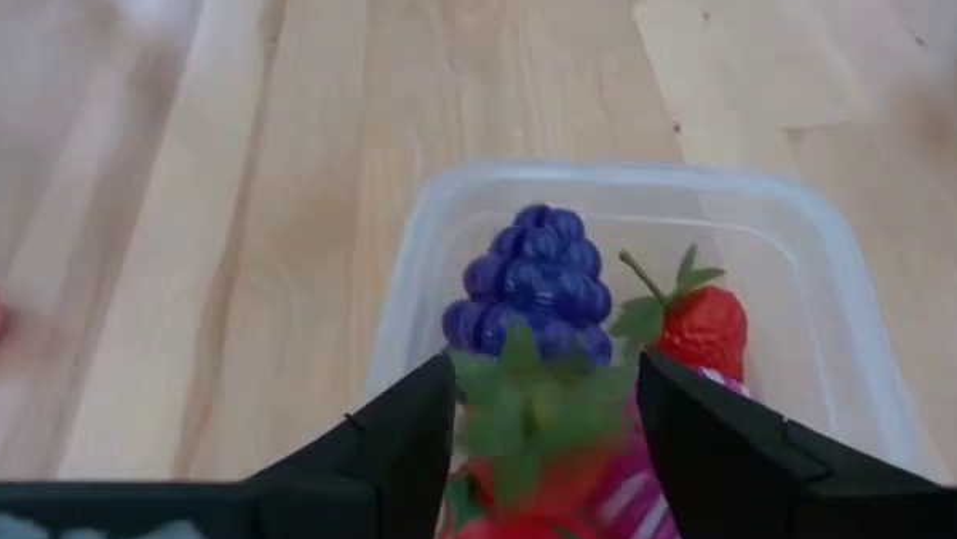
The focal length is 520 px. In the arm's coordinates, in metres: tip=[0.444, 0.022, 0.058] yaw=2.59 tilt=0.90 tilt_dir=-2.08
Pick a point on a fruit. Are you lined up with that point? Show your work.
Fruit: pixel (545, 429)
Where the gripper would land if it went straight down: (545, 379)
Error right in the image ≈ 0.000 m
Error up in the image ≈ -0.011 m
Image right, in the arm's axes = (cos(yaw), sin(yaw)) = (cos(2.59), sin(2.59)) = (-0.852, 0.524)
Image up, in the arm's axes = (-sin(yaw), cos(yaw)) = (-0.524, -0.852)
Move = error right × image right + error up × image up = 0.000 × (-0.852, 0.524) + (-0.011) × (-0.524, -0.852) = (0.006, 0.009) m
Goal = tip + move = (0.444, 0.022) + (0.006, 0.009) = (0.450, 0.031) m
Distance to move = √(0.006² + 0.009²) = 0.011 m
Lined up (within 0.02 m)? 0.011 < 0.02, so yes
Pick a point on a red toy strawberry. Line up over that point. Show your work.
Red toy strawberry: pixel (687, 322)
Where the gripper would land if it went straight down: (545, 379)
Error right in the image ≈ 0.042 m
Error up in the image ≈ 0.027 m
Image right, in the arm's axes = (cos(yaw), sin(yaw)) = (cos(2.59), sin(2.59)) = (-0.852, 0.524)
Image up, in the arm's axes = (-sin(yaw), cos(yaw)) = (-0.524, -0.852)
Move = error right × image right + error up × image up = 0.042 × (-0.852, 0.524) + 0.027 × (-0.524, -0.852) = (-0.050, -0.001) m
Goal = tip + move = (0.444, 0.022) + (-0.050, -0.001) = (0.394, 0.021) m
Distance to move = √((-0.050)² + (-0.001)²) = 0.050 m
Lined up before the move (within 0.02 m)? 0.050 ≥ 0.02, so no
